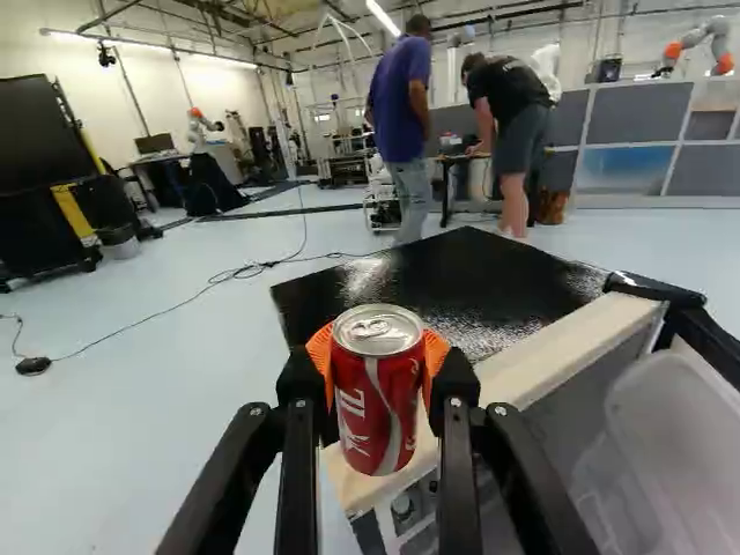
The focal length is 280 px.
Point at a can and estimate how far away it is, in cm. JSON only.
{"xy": [376, 338], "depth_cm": 16.4}
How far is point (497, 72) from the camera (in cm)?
177.8
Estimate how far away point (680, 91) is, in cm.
245.8
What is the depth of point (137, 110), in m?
5.342
